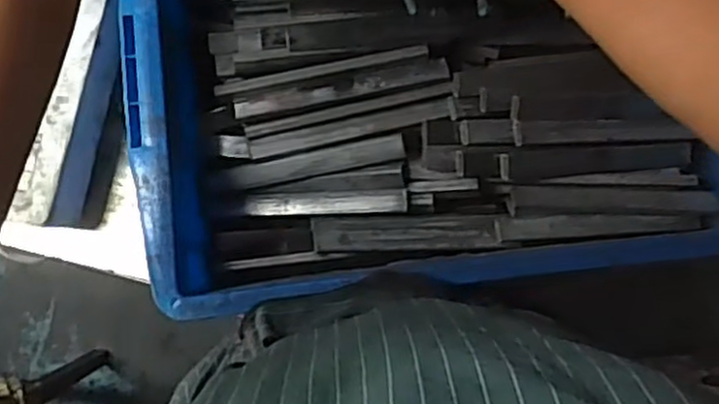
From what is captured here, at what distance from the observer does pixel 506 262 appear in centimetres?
54.7

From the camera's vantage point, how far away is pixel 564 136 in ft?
1.954

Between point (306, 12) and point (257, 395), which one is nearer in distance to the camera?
point (257, 395)

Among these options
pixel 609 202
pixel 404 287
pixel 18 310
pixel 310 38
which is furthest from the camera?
pixel 18 310

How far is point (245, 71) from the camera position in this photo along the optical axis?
581 mm

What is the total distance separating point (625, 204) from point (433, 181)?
16.9 cm

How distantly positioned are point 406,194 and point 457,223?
2.28 inches

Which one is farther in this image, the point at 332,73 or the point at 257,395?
the point at 332,73

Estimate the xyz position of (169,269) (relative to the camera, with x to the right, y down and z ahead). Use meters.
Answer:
(-0.136, 0.047, 0.513)

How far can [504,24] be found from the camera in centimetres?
60.5

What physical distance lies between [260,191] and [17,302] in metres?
0.835

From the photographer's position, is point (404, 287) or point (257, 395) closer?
point (257, 395)

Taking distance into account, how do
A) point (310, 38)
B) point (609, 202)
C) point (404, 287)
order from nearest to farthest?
point (404, 287)
point (310, 38)
point (609, 202)

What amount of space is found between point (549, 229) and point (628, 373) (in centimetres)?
34.5

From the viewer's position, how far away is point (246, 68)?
580mm

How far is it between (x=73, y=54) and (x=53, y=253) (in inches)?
7.73

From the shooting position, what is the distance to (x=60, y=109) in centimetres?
58.9

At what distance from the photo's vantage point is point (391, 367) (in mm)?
308

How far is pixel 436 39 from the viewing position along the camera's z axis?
1.936 ft

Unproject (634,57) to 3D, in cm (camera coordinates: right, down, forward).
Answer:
(11.7, -6.3, 31.3)

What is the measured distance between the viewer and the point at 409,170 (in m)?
0.610

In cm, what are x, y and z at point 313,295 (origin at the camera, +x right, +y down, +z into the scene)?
(-3.1, 6.0, 47.6)

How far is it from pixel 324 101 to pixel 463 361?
335mm
